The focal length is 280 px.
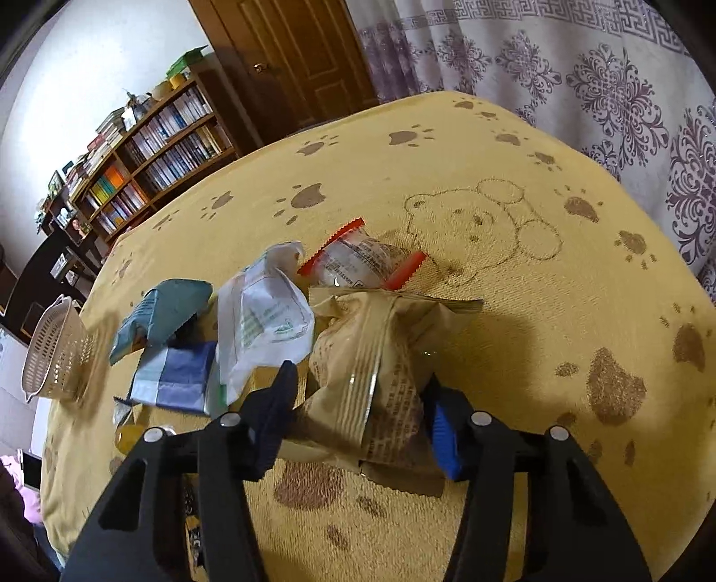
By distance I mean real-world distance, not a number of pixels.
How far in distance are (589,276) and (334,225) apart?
0.638ft

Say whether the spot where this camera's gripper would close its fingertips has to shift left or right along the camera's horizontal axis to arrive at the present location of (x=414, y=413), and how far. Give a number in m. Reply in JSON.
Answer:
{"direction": "right", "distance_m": 0.018}

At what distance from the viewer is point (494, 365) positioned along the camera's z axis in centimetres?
12.0

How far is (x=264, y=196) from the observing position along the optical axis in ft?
0.984

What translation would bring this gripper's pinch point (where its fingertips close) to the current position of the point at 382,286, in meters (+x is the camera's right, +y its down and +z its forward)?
(0.013, -0.041, 0.017)

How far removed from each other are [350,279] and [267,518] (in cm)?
14.0

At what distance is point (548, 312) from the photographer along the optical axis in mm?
124

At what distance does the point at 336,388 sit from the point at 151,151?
1978 millimetres

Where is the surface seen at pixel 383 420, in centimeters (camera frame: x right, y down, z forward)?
(0.9, 4.0, 8.2)

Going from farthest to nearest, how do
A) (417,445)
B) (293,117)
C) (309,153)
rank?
(293,117), (309,153), (417,445)

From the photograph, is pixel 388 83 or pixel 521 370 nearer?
pixel 521 370

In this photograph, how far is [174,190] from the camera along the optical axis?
5.055ft

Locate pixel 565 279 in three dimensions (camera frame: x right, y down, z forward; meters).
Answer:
(0.126, -0.010, 0.130)

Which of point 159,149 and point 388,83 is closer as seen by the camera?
point 388,83

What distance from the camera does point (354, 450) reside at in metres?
0.081

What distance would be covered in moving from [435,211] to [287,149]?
0.981ft

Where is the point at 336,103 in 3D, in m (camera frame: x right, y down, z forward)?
(-0.116, -1.126, 1.324)

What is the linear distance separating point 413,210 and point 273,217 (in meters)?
0.142

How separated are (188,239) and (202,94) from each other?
1.403 m

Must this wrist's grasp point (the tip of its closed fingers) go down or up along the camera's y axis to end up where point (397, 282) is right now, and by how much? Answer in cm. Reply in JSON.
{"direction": "up", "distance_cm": 4.4}

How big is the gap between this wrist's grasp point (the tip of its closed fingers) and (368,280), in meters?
0.047

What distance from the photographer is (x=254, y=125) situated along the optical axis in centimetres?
137.8

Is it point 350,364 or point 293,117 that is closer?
point 350,364

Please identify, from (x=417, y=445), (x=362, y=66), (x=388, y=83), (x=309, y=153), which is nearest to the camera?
(x=417, y=445)

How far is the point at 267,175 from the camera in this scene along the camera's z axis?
338 mm

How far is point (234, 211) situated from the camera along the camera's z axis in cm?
30.4

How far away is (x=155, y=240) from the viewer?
357 mm
